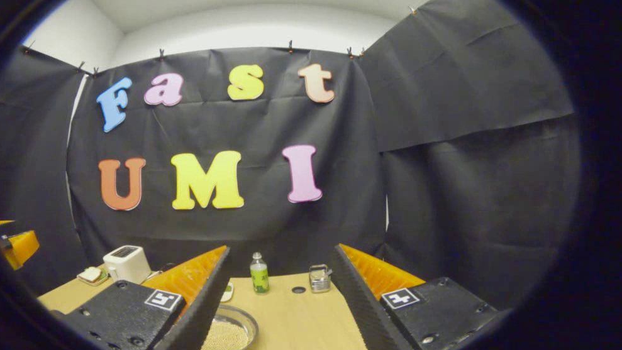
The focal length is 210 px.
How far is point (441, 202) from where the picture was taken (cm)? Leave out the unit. 68.4
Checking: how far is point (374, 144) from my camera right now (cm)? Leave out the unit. 105.7
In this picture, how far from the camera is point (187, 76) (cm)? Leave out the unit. 85.1
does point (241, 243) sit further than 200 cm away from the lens nope
